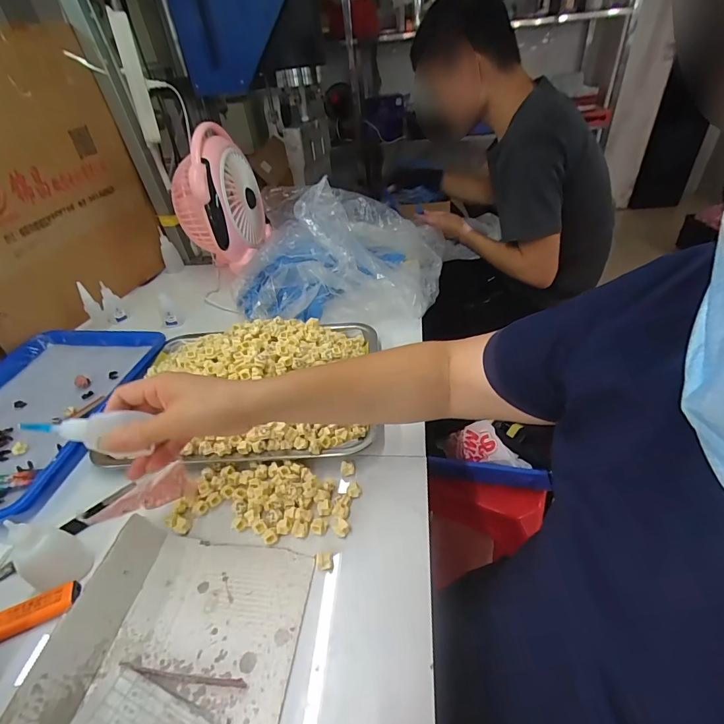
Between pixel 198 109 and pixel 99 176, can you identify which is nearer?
pixel 99 176

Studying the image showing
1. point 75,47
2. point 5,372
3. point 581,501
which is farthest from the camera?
point 75,47

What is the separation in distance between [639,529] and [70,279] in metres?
0.90

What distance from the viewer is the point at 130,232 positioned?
2.811 feet

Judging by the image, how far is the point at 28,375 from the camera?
64.3cm

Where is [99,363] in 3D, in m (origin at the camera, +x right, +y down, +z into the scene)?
(-0.424, 0.003, 0.650)

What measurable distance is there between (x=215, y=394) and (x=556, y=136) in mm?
872

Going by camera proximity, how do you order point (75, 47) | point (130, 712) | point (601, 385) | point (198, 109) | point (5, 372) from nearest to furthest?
point (601, 385) → point (130, 712) → point (5, 372) → point (75, 47) → point (198, 109)

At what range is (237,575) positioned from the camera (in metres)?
0.37

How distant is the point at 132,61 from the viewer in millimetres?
709

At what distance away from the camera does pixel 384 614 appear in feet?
1.10

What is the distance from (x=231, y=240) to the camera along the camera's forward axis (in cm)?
80.1

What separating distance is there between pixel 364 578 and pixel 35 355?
26.38 inches

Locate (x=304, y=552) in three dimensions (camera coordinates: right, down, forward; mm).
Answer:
(-54, 182, 384)

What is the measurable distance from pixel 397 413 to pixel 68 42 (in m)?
0.89

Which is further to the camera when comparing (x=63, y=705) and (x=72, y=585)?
(x=72, y=585)

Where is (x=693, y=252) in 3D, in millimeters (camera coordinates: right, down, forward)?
(189, -62, 230)

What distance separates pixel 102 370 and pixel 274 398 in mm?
442

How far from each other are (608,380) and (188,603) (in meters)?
0.38

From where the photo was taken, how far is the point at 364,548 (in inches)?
15.10

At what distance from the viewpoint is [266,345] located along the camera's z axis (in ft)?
1.73

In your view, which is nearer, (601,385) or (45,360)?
(601,385)

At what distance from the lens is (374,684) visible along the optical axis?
29.9cm
